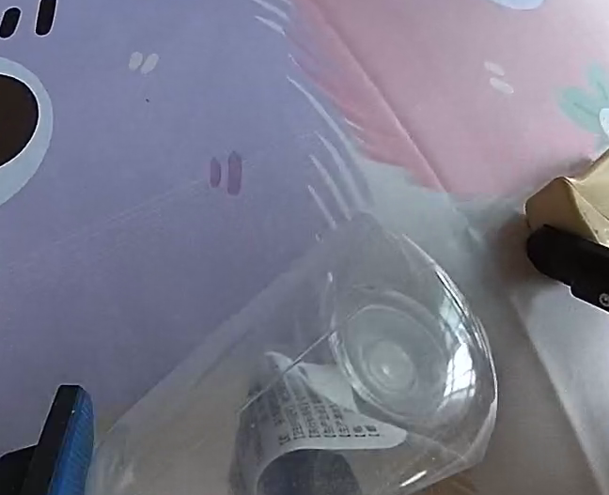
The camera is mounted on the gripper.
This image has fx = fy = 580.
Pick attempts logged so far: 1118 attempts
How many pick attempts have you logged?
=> 1118 attempts
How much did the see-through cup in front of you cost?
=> I can't tell its price from the picture.
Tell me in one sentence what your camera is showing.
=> A clear plastic cup with a printed label lies on a purple and pink cartoon-patterned surface, with dark gripper parts at the edges and a beige object on the right.
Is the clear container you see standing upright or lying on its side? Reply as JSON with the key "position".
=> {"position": "lying on its side"}
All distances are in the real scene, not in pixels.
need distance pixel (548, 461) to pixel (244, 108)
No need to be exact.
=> Measured in 3D, the distance from pixel (548, 461) to pixel (244, 108) is 161 mm.
